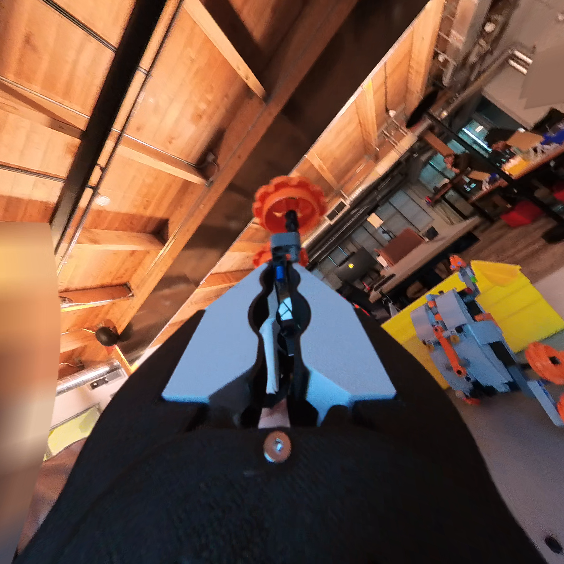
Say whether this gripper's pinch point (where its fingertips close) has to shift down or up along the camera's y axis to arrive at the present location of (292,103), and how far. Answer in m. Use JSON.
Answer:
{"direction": "up", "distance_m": 2.004}

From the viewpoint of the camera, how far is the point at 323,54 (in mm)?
2477

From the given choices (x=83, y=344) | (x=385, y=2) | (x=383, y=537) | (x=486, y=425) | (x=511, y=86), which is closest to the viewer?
(x=383, y=537)

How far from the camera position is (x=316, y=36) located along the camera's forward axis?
2.489 meters

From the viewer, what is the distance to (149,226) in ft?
11.569

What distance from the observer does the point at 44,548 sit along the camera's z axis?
1.60 inches

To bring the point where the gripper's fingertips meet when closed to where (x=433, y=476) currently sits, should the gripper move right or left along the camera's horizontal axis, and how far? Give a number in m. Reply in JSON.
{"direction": "right", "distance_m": 0.031}

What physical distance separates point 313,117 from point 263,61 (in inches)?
34.30

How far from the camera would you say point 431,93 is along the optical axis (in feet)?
8.127

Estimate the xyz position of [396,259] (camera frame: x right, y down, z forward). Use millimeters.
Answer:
(1271, -252, 2622)

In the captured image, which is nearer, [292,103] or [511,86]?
[292,103]

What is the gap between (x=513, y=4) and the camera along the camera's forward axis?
3.932 metres

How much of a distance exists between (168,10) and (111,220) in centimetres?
219.9

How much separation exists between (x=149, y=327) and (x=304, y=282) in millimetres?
5095

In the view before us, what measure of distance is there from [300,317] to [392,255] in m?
2.828

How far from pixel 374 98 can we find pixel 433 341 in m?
6.048

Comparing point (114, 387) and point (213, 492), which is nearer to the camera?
point (213, 492)

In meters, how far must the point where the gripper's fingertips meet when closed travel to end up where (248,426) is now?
0.114

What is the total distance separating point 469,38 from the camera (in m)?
3.647

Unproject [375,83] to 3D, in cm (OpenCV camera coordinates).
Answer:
(172.5, -364.1, 434.8)

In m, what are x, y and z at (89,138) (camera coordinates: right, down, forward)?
(-1.493, -1.114, 1.838)

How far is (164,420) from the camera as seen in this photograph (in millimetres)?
59

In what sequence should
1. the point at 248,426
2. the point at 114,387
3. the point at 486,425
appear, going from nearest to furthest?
the point at 248,426 → the point at 486,425 → the point at 114,387

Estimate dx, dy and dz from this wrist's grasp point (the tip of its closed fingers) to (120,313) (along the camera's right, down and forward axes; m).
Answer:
(-2.847, 0.566, 4.030)

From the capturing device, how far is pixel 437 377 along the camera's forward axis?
1.281ft

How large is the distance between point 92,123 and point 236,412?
2578 millimetres

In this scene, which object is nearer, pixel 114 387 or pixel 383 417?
pixel 383 417
